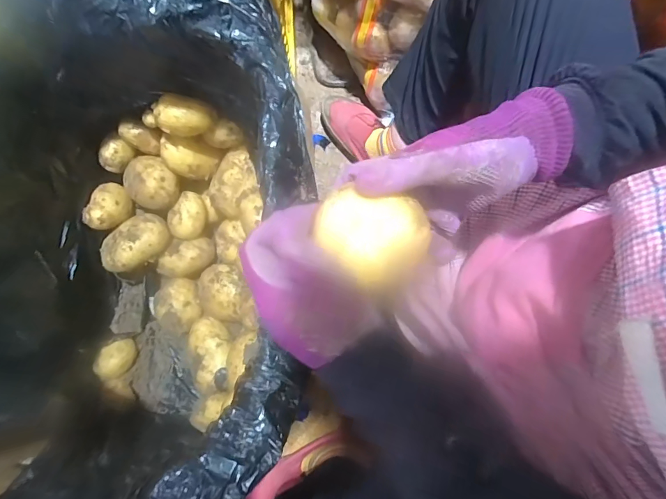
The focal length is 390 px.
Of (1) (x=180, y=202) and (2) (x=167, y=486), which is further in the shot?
(1) (x=180, y=202)

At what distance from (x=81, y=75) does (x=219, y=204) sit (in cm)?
23.9

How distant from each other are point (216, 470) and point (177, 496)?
0.117 feet

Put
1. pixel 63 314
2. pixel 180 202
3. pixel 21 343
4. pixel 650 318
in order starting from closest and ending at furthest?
1. pixel 650 318
2. pixel 21 343
3. pixel 63 314
4. pixel 180 202

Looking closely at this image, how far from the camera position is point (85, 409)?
62.2 cm

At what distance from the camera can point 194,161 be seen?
590 mm

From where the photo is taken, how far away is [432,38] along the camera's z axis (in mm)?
468

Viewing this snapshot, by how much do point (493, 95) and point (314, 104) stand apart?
399mm

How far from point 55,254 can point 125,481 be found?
337 millimetres

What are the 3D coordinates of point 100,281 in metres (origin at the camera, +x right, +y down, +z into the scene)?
(-0.391, 0.054, 0.654)

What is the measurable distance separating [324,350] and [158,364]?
533mm

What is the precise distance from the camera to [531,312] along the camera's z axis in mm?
314

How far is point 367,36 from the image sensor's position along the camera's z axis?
632mm

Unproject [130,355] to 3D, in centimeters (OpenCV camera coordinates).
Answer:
(-32.5, 17.0, 62.3)

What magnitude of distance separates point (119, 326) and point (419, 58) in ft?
2.050

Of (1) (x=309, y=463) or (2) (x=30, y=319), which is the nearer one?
(2) (x=30, y=319)

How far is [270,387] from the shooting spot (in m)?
0.313

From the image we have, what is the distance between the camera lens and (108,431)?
2.071 ft

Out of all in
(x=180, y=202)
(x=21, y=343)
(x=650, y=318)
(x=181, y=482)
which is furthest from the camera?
(x=180, y=202)

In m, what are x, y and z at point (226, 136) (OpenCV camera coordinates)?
(-0.154, -0.164, 0.563)

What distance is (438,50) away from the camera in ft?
1.536

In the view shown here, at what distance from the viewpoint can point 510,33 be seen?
414 millimetres

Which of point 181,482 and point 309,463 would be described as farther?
point 309,463
